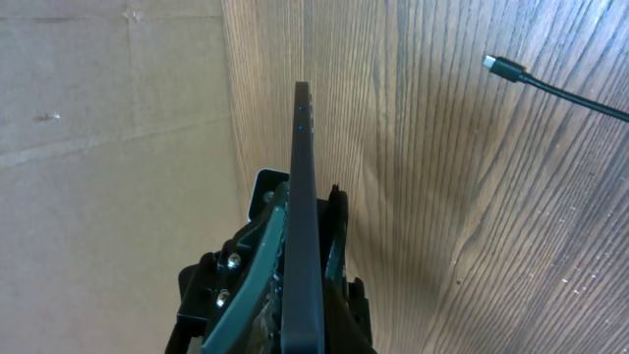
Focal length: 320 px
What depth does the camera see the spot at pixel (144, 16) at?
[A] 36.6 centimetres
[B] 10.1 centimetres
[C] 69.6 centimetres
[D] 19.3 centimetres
A
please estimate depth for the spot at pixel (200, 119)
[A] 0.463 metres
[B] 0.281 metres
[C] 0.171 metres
A
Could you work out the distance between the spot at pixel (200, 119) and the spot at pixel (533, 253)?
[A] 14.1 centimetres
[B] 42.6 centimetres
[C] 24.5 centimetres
B
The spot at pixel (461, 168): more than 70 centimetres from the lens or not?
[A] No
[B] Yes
A
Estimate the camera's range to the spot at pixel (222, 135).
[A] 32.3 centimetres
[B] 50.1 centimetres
B
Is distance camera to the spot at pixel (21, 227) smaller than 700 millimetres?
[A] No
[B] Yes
B
